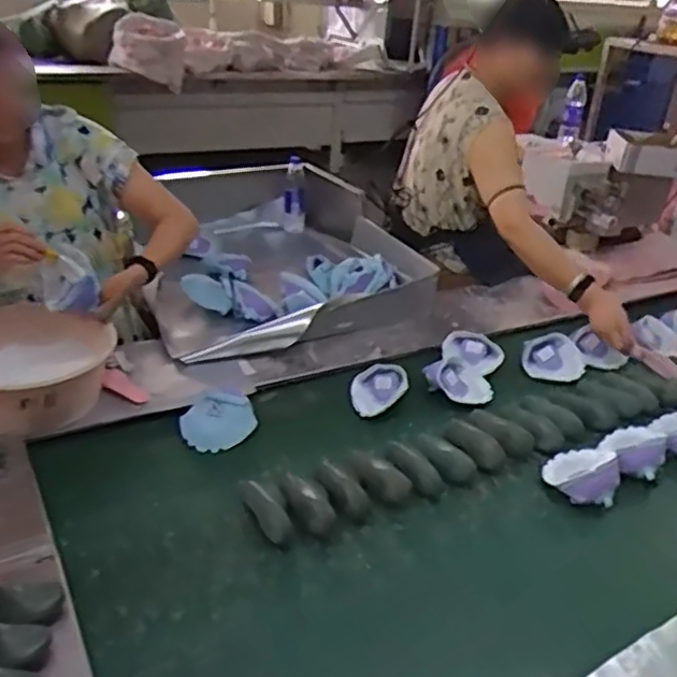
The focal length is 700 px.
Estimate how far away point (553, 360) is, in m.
1.605
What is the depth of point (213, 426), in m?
1.307
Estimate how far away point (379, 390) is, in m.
1.426
